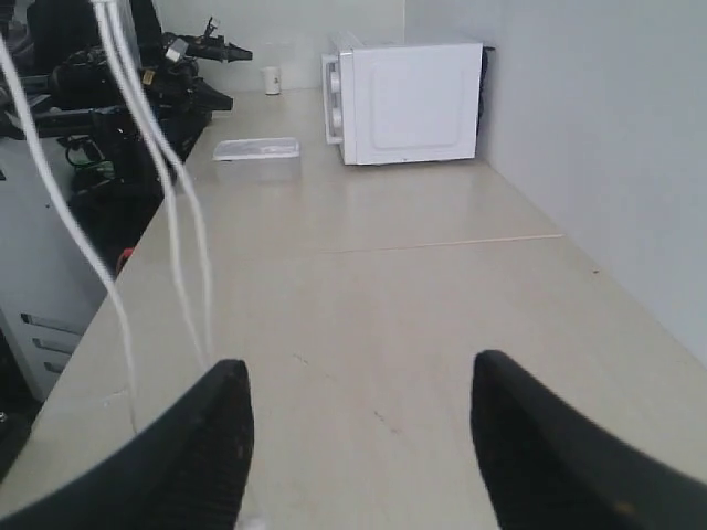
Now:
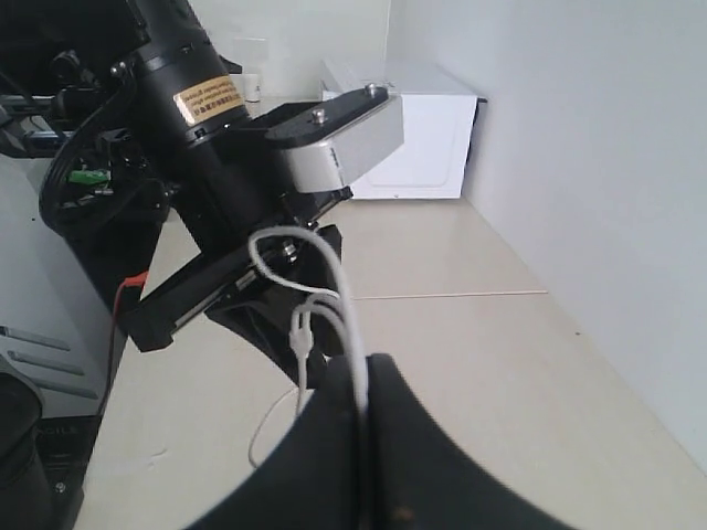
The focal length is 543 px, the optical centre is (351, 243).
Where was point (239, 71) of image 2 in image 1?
[248, 57]
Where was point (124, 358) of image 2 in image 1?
[100, 309]
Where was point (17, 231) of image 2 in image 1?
[33, 218]
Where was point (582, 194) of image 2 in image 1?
[590, 117]
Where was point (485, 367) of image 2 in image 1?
[484, 305]
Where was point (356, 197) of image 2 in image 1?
[362, 162]
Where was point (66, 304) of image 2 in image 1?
[85, 290]
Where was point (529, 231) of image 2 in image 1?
[543, 174]
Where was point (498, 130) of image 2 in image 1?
[507, 76]
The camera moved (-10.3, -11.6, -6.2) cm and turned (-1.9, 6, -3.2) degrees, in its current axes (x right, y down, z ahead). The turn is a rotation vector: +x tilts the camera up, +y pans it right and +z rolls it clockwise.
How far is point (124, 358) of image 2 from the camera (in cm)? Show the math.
Match in image 1: (100, 309)
Lens distortion: small
With the camera's turn undone = (100, 309) rotated by (1.9, -6, 3.2) degrees = (25, 278)
Disparity in x = 25 − 124 = -99 px
Pixels from centre = 25 − 351 = -326 px
Depth = (focal length × move right − pixels from centre × move ahead) ÷ disparity = (543 × (-10.3) − (-326) × (-6.2)) ÷ (-99) = (-5592.9 − 2021.2) ÷ (-99) = -7614.1 ÷ (-99) = 76.9 cm
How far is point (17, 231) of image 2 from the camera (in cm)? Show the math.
Match in image 1: (33, 218)
Lens distortion: small
With the camera's turn undone = (33, 218) rotated by (1.9, -6, 3.2) degrees = (-47, 177)
Disparity in x = -47 − 17 = -64 px
Pixels from centre = -47 − 351 = -398 px
Depth = (focal length × move right − pixels from centre × move ahead) ÷ disparity = (543 × (-10.3) − (-398) × (-6.2)) ÷ (-64) = (-5592.9 − 2467.6) ÷ (-64) = -8060.5 ÷ (-64) = 125.9 cm
